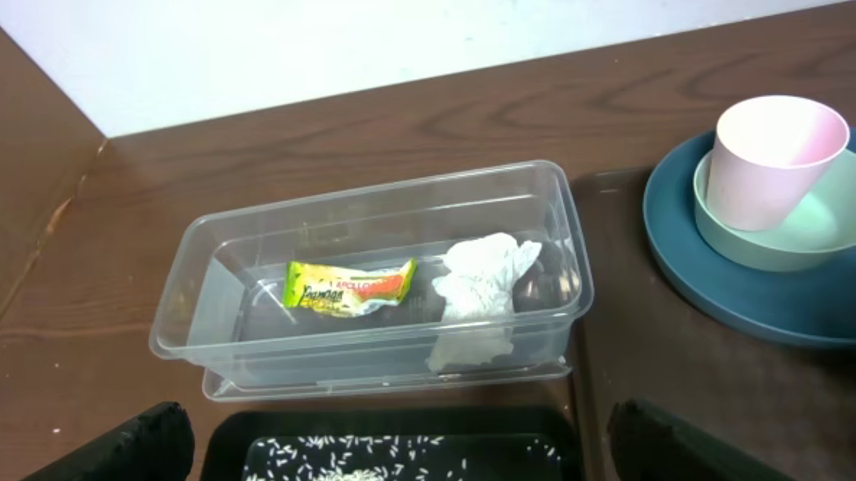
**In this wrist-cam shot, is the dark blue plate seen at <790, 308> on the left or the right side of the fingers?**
right

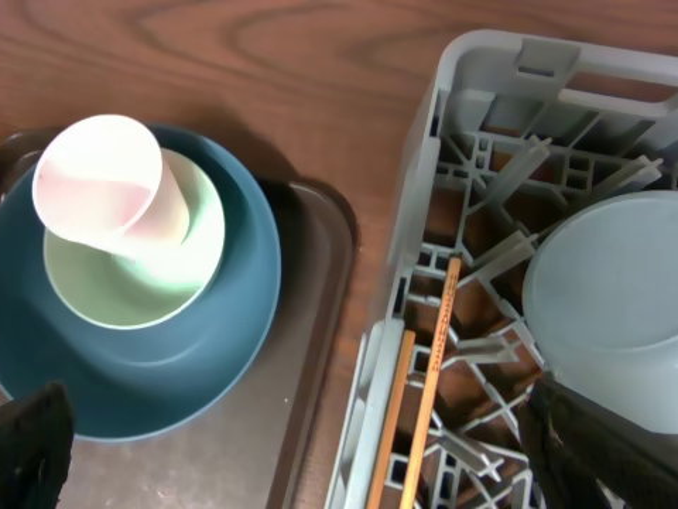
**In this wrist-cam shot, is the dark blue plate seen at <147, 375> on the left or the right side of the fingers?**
left

